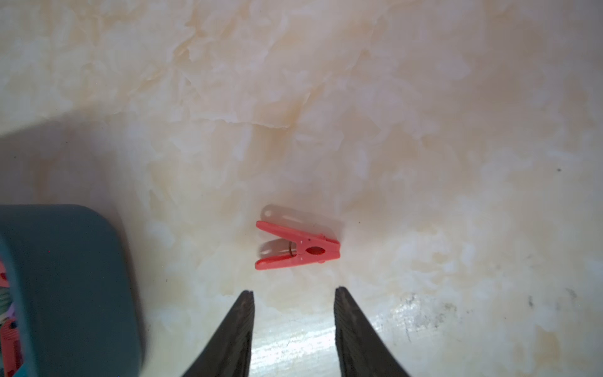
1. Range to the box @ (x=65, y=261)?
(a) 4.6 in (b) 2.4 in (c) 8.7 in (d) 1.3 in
a
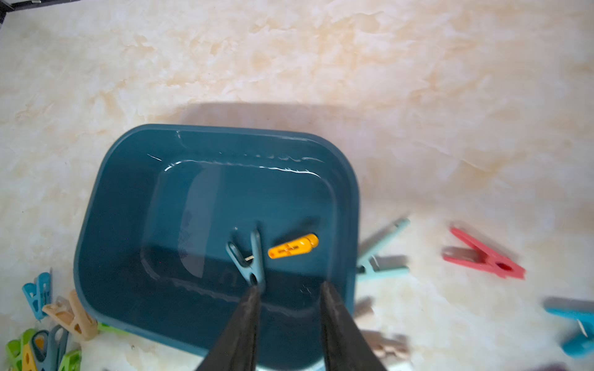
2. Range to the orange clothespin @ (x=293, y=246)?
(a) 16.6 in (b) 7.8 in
b
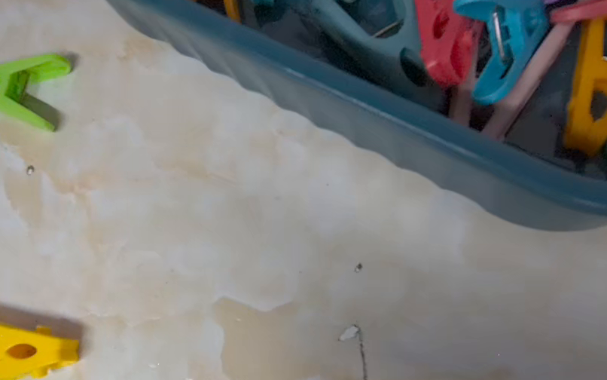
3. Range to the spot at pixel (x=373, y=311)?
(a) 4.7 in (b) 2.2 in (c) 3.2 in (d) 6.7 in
d
